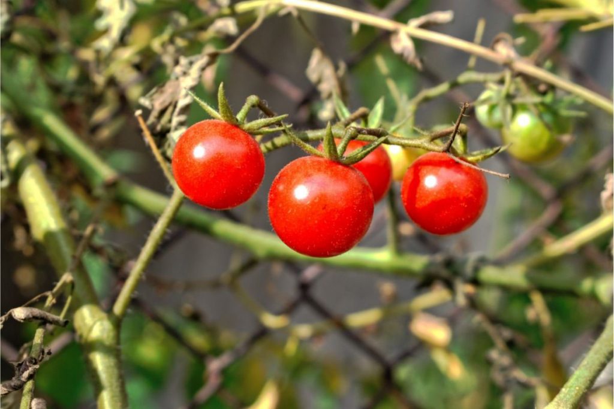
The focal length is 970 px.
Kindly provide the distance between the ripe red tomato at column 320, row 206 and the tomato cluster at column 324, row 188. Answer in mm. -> 4 millimetres.
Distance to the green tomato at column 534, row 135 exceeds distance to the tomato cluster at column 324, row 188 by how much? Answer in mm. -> 69 millimetres.
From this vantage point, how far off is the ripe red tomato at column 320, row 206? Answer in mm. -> 217 millimetres.
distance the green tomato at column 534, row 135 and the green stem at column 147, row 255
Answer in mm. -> 119 millimetres.
